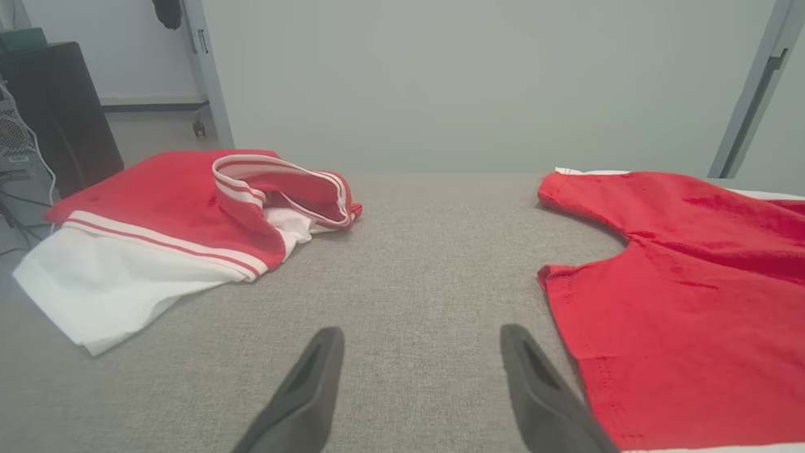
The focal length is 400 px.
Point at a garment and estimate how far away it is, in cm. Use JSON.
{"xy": [200, 217], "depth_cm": 31.0}
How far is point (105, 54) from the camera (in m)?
2.076
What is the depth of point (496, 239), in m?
0.331
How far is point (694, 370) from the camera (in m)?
0.221
